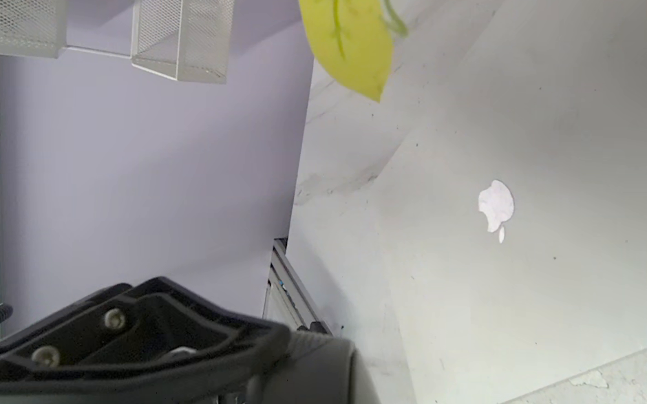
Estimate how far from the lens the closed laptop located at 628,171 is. roughly 222 millimetres
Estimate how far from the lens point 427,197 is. roughly 378 millimetres
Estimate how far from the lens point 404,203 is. roughly 412 millimetres
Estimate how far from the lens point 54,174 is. roughly 628 millimetres
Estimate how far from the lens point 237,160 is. roughly 707 millimetres
